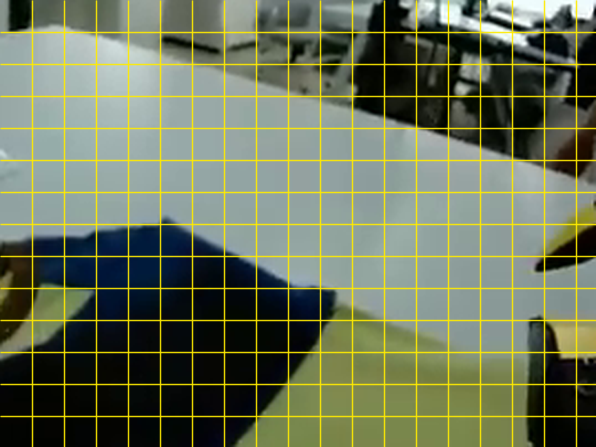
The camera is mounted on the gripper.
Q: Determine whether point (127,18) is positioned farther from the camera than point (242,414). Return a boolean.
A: true
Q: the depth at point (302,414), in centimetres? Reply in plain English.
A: Approximately 23.2 cm.
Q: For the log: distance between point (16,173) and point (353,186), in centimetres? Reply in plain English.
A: Roughly 32.6 cm in a straight line.
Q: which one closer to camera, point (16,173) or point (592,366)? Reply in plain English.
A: Point (592,366) is in front.
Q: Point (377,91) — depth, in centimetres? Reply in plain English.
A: The camera is 86.5 cm from point (377,91).
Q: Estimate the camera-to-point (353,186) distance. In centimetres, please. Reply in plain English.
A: Maybe 46.8 cm.
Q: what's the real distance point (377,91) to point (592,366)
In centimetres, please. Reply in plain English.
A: Looks like 83.0 cm.
